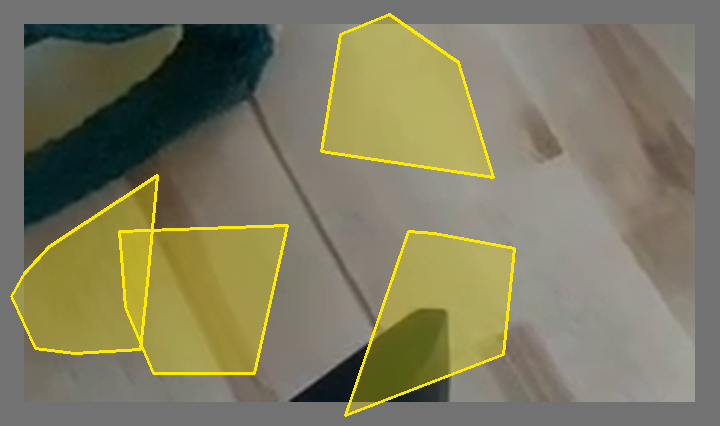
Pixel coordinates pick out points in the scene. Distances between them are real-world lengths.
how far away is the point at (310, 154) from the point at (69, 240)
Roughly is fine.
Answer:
0.08 m
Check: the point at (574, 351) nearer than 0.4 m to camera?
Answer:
yes
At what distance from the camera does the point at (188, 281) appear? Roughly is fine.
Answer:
0.27 m
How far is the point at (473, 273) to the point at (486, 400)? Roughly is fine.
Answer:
0.04 m
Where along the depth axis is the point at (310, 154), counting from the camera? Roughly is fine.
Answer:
0.28 m
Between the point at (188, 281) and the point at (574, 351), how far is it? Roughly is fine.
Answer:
0.12 m
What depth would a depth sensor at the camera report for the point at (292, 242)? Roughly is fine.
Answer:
0.27 m
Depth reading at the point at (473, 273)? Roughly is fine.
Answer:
0.27 m
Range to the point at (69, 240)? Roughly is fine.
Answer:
0.27 m
